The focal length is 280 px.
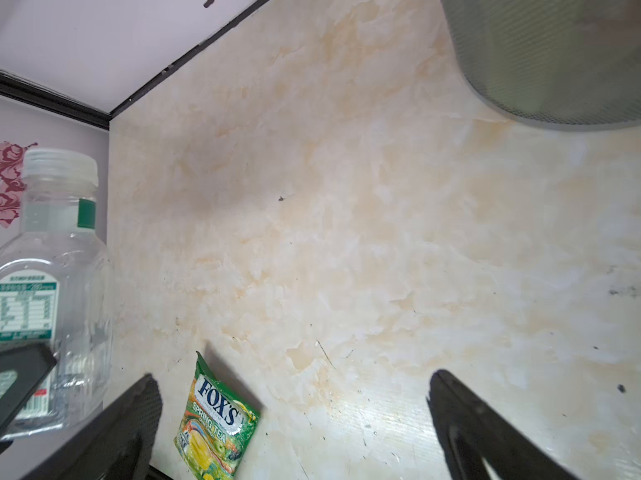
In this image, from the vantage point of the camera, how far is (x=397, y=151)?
0.31m

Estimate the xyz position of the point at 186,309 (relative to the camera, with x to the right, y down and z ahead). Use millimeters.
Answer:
(-236, 112, 469)

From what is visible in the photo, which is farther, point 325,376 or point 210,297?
point 210,297

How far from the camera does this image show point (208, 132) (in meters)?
0.46

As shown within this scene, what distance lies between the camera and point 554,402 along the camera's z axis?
24.2cm

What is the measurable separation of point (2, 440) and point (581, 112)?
443mm

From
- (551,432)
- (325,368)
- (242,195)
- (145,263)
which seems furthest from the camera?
(145,263)

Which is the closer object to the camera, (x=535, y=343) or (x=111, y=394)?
(x=535, y=343)

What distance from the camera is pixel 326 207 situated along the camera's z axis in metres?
0.34

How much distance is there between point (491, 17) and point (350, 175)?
18.8cm

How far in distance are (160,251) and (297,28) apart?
43.3 cm

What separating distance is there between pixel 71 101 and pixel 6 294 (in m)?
0.73

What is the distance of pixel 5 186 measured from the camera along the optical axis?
1.721ft

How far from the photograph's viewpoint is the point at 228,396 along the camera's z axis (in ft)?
1.26

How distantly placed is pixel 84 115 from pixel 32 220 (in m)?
0.70

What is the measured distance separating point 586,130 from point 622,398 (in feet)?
0.61

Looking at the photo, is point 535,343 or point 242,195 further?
point 242,195

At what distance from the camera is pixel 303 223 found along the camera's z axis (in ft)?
1.18

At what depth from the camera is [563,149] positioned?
0.797 ft

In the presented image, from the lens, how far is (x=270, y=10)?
1.322ft

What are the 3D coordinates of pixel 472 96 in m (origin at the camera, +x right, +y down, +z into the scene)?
(0.142, -0.128, 0.274)

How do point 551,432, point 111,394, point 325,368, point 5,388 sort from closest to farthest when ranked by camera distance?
point 5,388 → point 551,432 → point 325,368 → point 111,394

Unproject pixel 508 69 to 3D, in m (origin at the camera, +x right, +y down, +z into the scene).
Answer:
(0.123, -0.106, 0.193)
